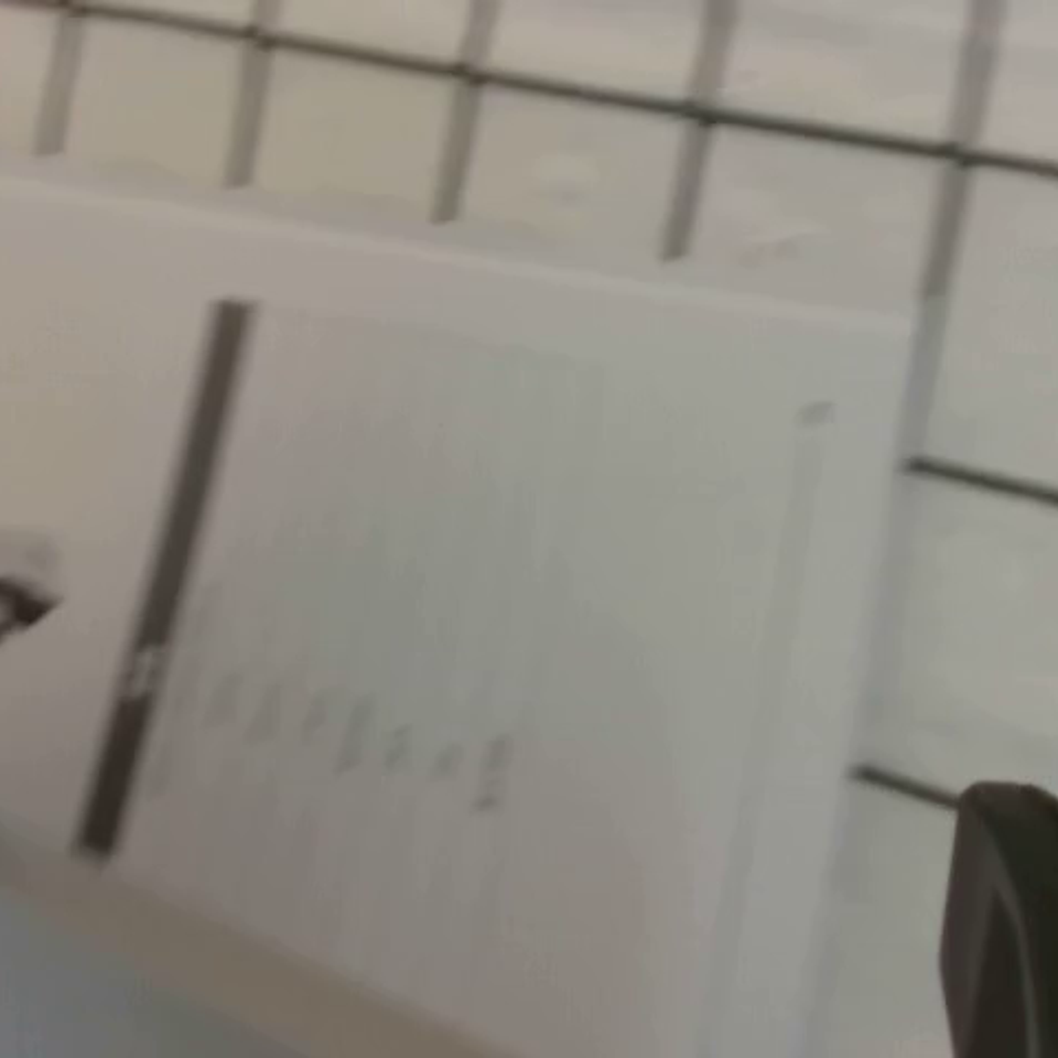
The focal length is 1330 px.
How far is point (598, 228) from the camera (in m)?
0.230
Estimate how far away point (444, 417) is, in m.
0.228
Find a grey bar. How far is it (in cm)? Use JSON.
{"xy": [106, 810], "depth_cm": 22.9}
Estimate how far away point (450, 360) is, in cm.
23.1
